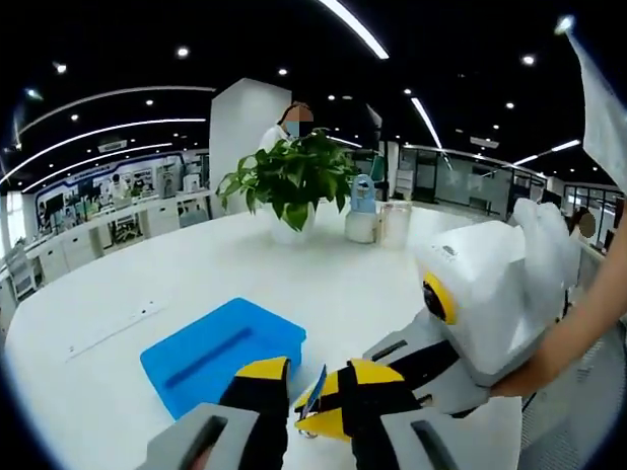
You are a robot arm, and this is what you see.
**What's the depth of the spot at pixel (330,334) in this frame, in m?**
0.279

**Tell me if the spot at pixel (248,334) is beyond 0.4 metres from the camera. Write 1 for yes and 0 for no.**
0

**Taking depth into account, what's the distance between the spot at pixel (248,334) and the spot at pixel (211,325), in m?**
0.059

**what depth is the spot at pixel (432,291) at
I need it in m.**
0.079

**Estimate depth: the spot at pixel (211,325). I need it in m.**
0.235

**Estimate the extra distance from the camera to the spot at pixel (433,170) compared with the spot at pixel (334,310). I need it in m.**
4.656

